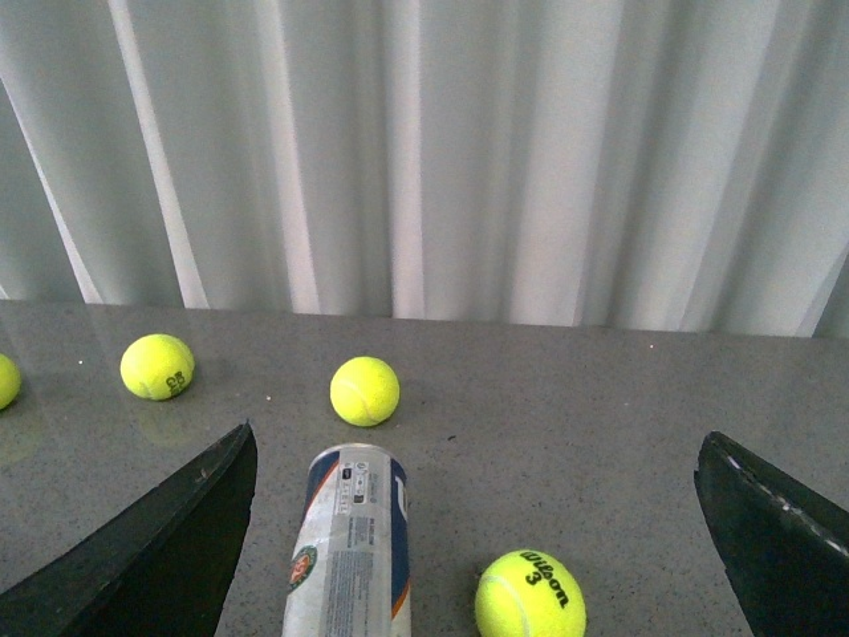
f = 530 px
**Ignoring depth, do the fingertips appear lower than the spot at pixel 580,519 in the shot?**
no

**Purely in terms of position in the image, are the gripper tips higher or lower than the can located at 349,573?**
higher

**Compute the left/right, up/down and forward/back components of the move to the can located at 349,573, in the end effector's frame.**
left 5.3 cm / down 21.4 cm / forward 12.0 cm

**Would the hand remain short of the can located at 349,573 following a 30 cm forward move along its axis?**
no

